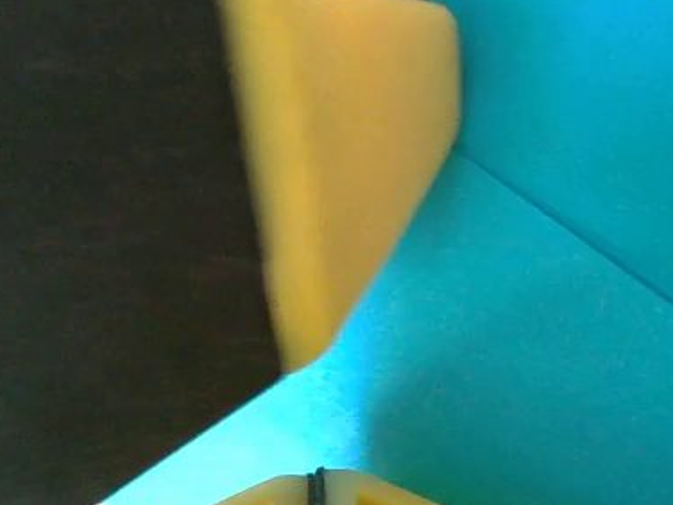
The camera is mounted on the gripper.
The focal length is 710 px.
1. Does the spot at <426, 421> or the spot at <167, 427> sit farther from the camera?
spot at <426, 421>
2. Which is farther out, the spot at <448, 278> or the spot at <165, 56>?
spot at <448, 278>
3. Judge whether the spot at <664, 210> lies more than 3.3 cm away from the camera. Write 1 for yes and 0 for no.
1
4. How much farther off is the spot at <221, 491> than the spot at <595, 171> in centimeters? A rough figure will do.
4
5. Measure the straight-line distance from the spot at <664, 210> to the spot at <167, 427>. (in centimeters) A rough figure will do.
6
